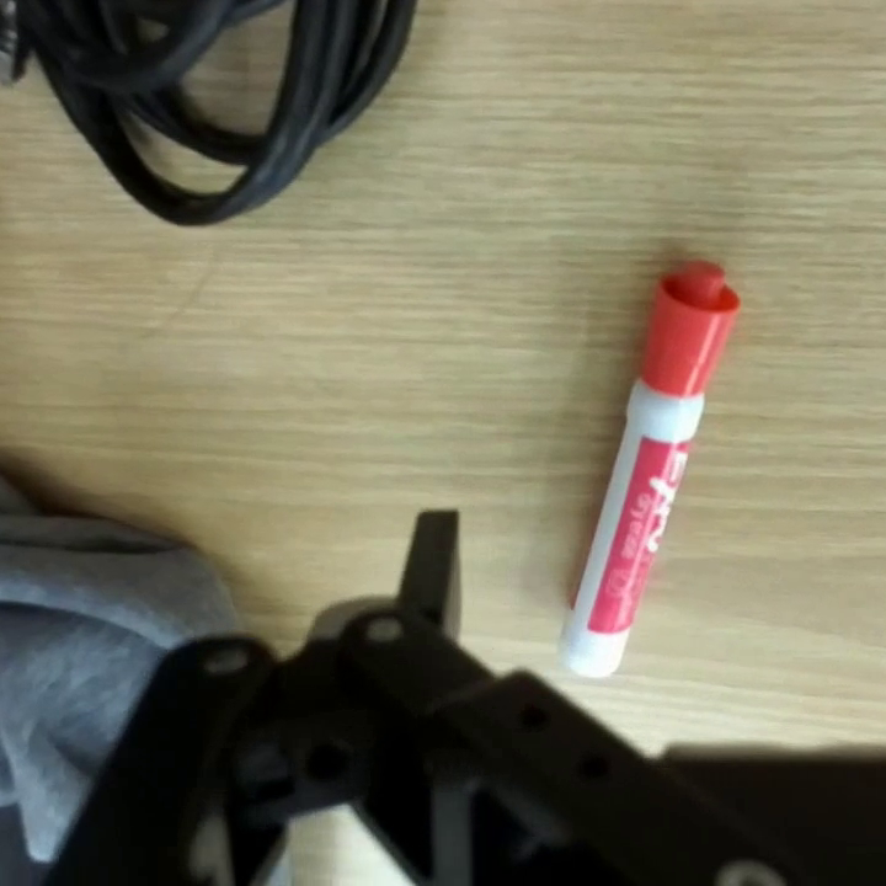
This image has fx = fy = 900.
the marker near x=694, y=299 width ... 1.7 centimeters
